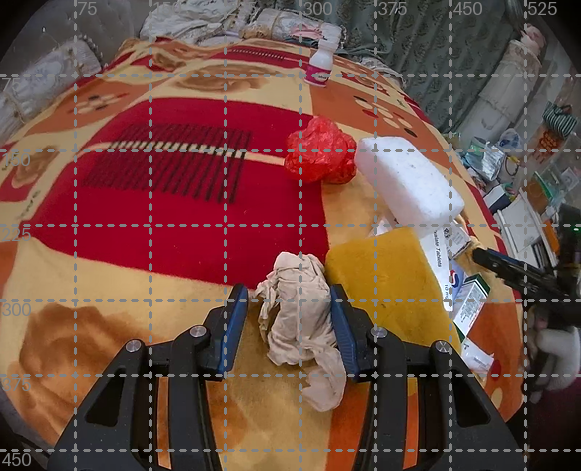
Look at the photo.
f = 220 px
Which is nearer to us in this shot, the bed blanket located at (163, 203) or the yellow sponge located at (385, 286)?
The yellow sponge
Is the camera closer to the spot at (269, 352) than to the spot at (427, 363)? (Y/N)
N
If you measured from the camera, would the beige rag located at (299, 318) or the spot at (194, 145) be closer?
The beige rag located at (299, 318)
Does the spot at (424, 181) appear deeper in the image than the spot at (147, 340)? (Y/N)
Y
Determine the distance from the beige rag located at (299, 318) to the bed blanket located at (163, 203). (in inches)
About 5.1 inches
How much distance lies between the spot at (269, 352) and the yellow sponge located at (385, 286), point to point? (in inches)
About 2.8 inches
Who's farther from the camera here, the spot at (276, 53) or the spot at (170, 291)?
The spot at (276, 53)
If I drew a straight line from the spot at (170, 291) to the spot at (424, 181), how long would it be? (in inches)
About 7.1 inches
